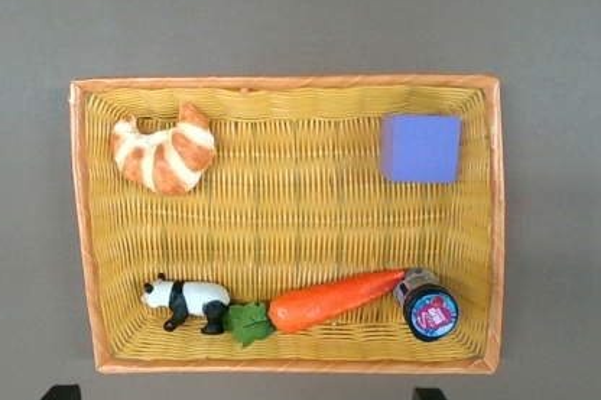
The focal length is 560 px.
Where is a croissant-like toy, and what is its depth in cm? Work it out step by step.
Pixel: (166, 161)
Opposite edges: (117, 164), (213, 141)
Apparent size = sqrt((213 - 117)**2 + (164 - 141)**2) = 99 px
Real size ~ 9.6 cm
Depth = focal length * real size / apparent size = 560 * 9.6 / 99 = 54.3 cm
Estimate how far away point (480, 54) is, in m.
0.562
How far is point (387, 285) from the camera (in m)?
0.569
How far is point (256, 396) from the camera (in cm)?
61.4
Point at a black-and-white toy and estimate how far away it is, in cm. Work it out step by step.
Pixel: (188, 298)
Opposite edges: (141, 299), (226, 312)
Apparent size = sqrt((226 - 141)**2 + (312 - 299)**2) = 86 px
Real size ~ 8.8 cm
Depth = focal length * real size / apparent size = 560 * 8.8 / 86 = 57.3 cm
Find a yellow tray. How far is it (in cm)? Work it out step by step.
Pixel: (292, 210)
Opposite edges: (80, 223), (503, 223)
Apparent size = 503 - 80 = 423 px
Real size ~ 39.6 cm
Depth = focal length * real size / apparent size = 560 * 39.6 / 423 = 52.4 cm
